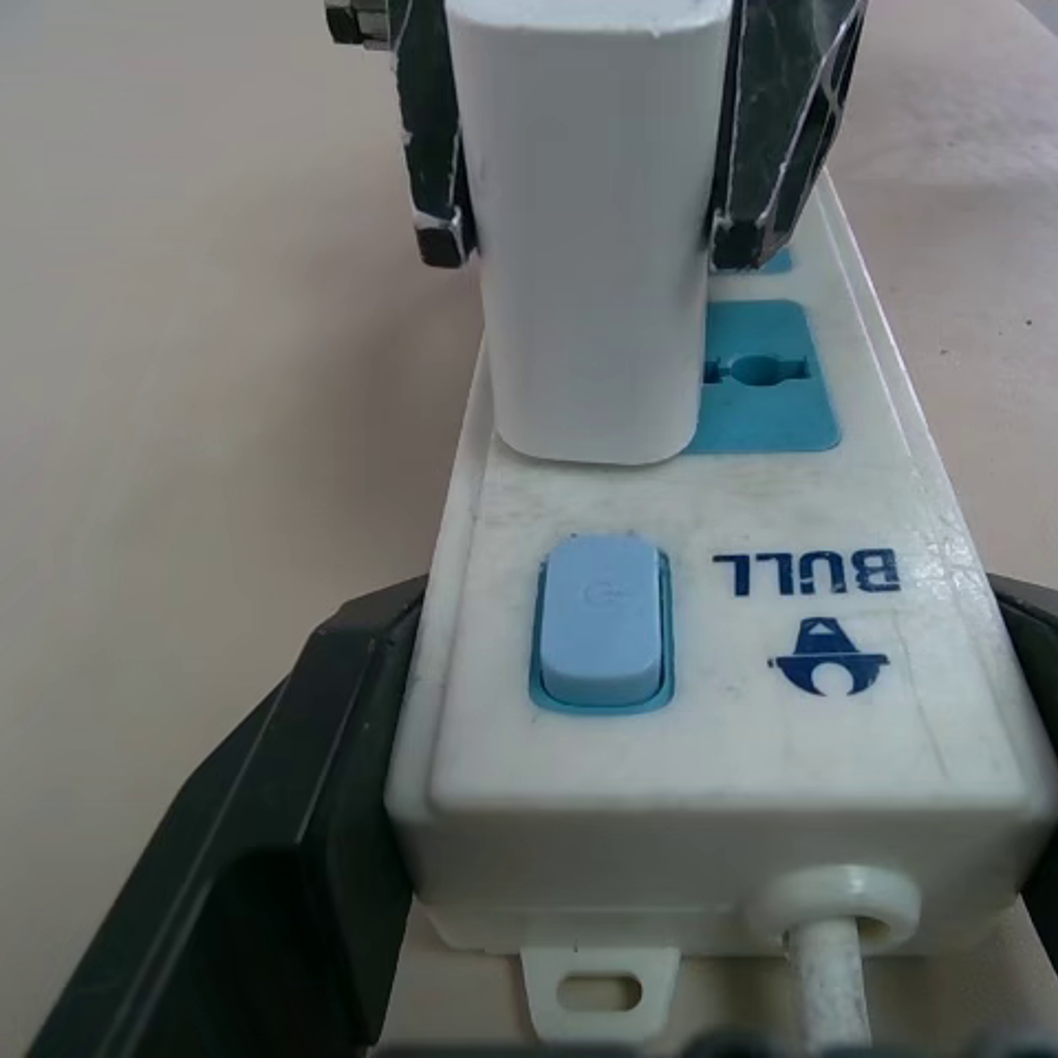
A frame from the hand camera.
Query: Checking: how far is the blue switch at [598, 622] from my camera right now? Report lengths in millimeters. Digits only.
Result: 82
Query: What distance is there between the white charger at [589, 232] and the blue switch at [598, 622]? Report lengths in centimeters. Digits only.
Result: 3.6
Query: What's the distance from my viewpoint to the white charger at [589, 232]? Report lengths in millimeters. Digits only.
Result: 79
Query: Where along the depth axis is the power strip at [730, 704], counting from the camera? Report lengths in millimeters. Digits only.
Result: 79
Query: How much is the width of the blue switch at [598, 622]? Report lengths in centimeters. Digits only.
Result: 1.2
